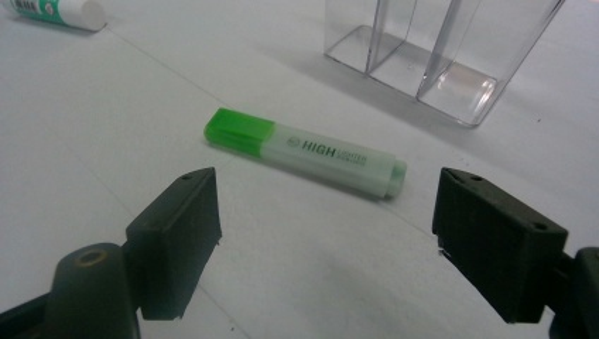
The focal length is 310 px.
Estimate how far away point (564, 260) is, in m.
0.065
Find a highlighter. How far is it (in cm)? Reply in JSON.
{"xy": [351, 165], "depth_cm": 16.8}
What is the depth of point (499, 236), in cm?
7.2
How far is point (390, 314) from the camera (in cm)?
14.0
